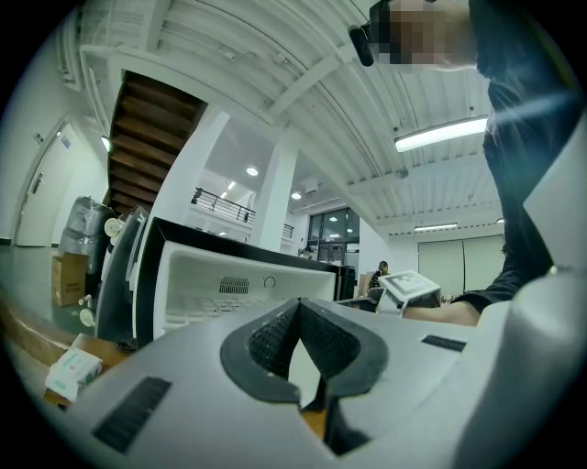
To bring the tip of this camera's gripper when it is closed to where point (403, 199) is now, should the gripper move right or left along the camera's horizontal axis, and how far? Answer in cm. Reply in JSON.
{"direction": "right", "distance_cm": 247.0}

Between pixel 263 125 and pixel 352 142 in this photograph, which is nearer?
pixel 263 125

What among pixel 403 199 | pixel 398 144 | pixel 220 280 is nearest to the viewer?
pixel 220 280

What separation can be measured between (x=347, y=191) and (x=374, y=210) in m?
1.41

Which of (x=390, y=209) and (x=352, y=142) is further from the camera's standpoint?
(x=390, y=209)

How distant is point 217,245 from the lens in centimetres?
17.2

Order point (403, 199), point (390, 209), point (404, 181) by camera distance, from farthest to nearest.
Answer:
point (390, 209), point (403, 199), point (404, 181)

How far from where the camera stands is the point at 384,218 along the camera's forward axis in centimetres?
366.5

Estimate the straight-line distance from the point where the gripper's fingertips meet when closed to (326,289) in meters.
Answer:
0.30

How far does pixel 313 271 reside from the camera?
319 millimetres

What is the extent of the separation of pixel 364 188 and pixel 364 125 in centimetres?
120.8

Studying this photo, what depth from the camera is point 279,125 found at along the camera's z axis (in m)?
1.46

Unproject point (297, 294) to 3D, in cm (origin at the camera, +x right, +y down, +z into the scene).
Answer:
(0.7, 20.7, 42.6)

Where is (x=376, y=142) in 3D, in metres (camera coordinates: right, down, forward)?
(1.141, -1.253, 1.596)

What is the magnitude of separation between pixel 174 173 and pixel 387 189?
3.34m

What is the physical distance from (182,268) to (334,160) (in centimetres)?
243.7

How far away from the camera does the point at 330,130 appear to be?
1596mm

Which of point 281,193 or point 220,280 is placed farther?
point 281,193

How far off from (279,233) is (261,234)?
18.9 centimetres

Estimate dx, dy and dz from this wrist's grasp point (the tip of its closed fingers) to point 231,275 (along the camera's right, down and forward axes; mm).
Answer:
(-194, 77, 263)

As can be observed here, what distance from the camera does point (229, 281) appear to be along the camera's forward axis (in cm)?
36.7

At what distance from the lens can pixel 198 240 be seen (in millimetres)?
154

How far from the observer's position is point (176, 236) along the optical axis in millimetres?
135

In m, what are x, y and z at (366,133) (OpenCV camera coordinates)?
(0.945, -1.307, 1.505)

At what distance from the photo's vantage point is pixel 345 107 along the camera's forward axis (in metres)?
1.24

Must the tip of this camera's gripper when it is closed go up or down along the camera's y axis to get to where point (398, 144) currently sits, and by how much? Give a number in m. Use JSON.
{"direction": "up", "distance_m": 1.033}

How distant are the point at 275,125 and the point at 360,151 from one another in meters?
1.30
